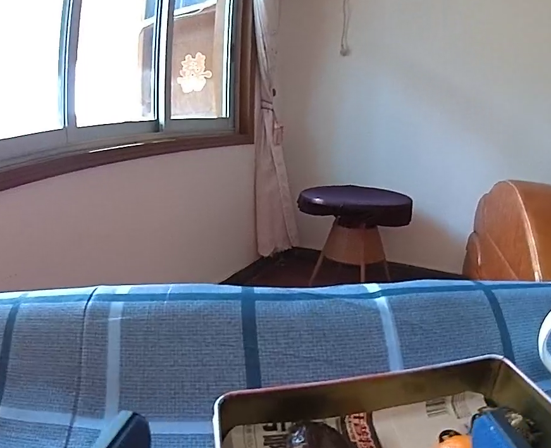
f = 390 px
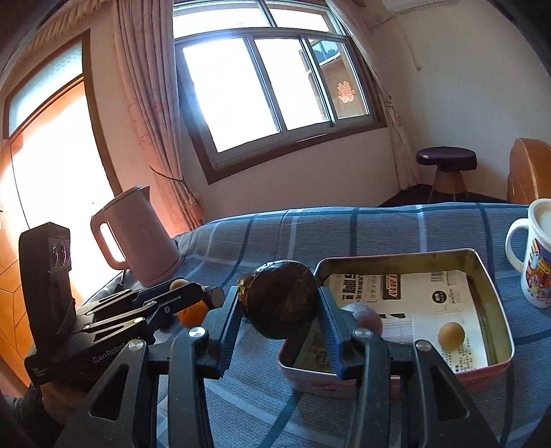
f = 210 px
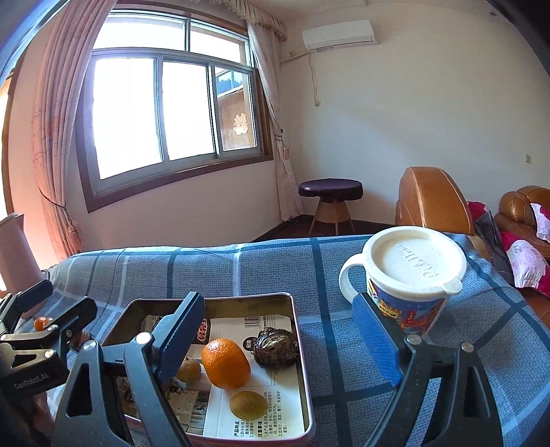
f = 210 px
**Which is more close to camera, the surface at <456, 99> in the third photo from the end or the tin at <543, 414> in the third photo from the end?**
The tin at <543, 414> in the third photo from the end.

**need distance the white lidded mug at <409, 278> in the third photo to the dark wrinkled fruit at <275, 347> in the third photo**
13 cm.

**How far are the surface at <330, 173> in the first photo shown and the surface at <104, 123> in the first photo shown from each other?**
149 cm.

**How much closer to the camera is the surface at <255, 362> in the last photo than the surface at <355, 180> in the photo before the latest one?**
154 cm.

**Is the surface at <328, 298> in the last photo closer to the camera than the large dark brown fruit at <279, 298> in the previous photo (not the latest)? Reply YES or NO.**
NO.

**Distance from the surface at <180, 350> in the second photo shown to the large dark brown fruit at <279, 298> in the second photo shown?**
5 cm.

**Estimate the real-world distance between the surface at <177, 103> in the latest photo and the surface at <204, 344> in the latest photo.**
170 cm.

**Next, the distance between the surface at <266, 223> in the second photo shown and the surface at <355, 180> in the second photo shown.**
157 cm.

